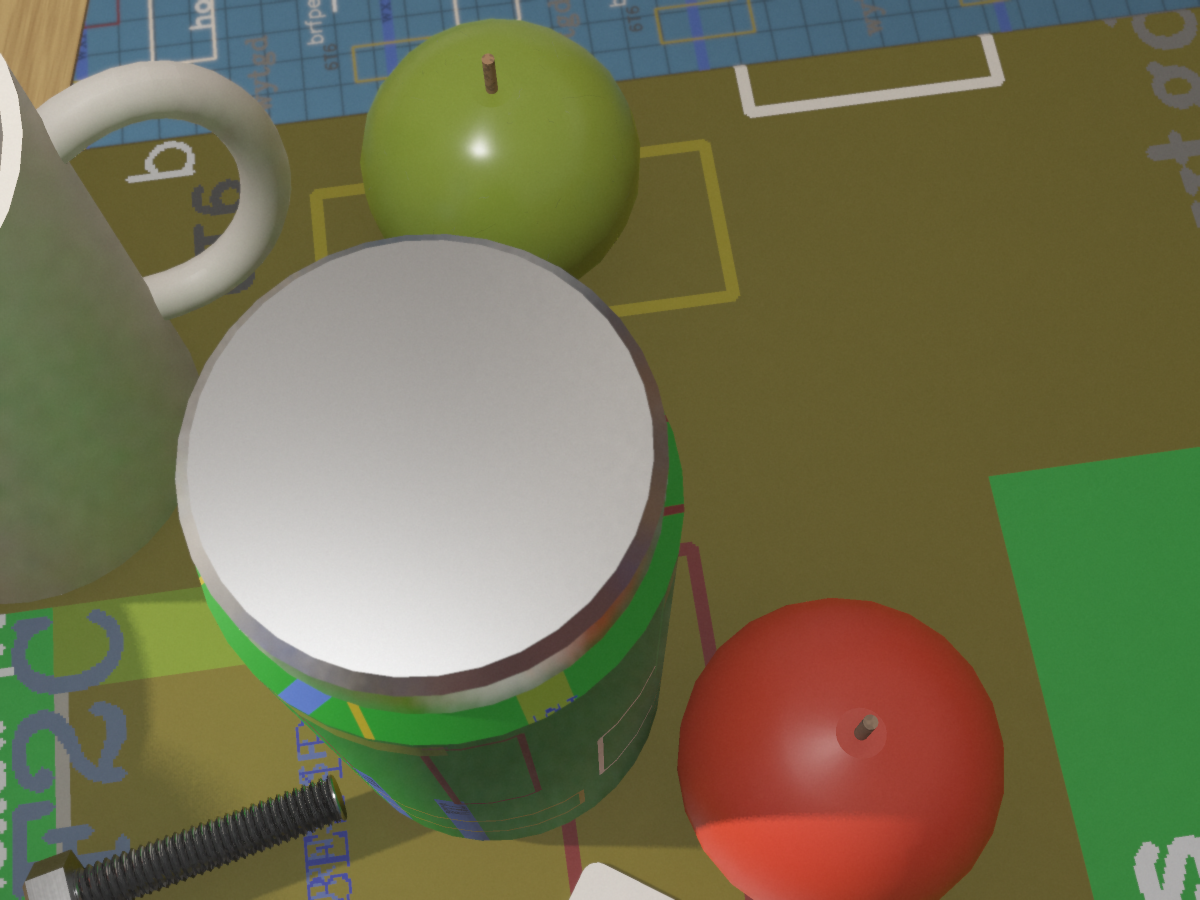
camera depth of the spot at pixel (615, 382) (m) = 0.193
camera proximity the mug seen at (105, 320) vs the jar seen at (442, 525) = jar
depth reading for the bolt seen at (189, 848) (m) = 0.295
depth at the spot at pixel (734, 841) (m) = 0.266
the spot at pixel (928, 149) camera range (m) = 0.363
